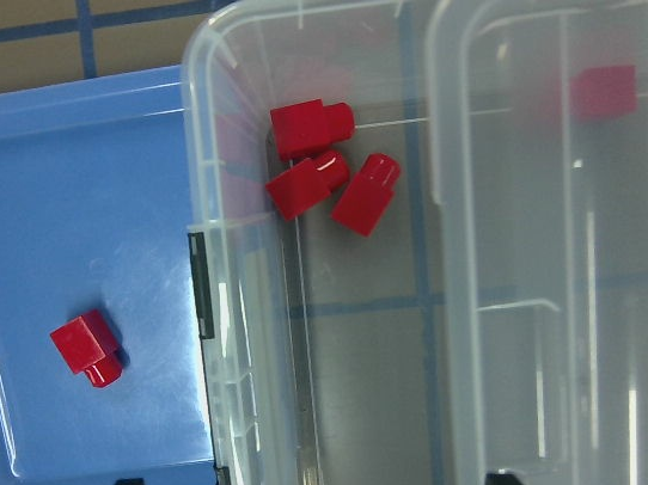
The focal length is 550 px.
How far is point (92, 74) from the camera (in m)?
0.425
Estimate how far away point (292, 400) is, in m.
0.442
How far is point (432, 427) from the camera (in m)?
0.442
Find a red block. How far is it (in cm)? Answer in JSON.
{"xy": [86, 343], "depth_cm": 42.2}
